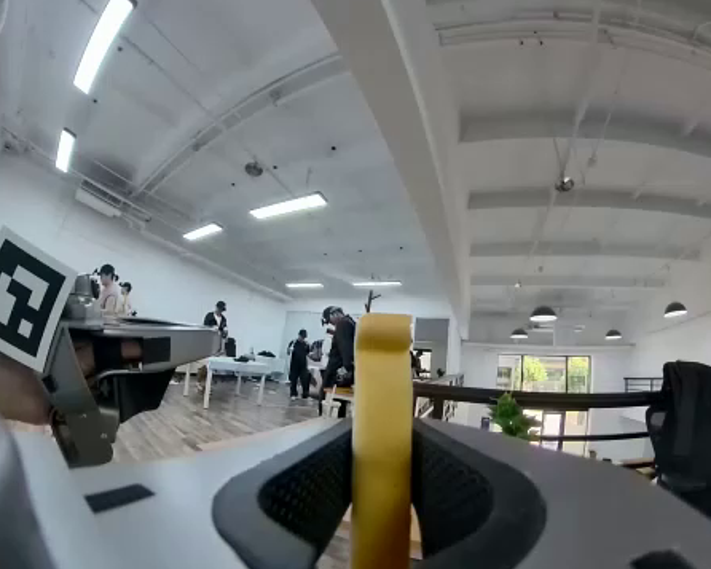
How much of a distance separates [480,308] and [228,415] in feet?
22.01

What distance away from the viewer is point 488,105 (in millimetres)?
2092

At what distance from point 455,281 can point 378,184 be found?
2.04 metres

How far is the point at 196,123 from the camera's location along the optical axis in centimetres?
253.9

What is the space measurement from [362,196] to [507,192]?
242.7 cm

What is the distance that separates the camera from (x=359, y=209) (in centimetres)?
448.8

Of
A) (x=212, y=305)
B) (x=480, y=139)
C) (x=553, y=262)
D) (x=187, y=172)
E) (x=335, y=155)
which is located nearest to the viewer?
(x=480, y=139)

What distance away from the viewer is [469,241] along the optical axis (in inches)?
192.53

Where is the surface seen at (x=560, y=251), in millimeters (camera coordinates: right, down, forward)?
(4288, -791, 4081)

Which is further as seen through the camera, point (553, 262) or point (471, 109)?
point (553, 262)

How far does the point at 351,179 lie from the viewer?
3.75m

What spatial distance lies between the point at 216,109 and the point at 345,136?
161.8 cm

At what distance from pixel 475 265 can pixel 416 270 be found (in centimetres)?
164.2

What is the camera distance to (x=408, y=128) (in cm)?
104.5

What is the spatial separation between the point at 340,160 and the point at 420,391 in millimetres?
3276

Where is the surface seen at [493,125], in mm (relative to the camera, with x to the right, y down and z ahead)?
(1522, -1861, 2253)

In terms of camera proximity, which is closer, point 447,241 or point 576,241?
point 447,241

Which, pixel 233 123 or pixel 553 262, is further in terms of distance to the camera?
pixel 553 262

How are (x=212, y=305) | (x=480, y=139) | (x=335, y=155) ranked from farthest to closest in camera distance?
(x=212, y=305) → (x=335, y=155) → (x=480, y=139)

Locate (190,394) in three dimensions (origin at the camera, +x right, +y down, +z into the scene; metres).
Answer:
(-3.115, 1.974, 3.821)

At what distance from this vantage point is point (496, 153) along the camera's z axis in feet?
8.97

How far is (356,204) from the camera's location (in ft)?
14.34

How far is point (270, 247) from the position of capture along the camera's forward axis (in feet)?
21.71
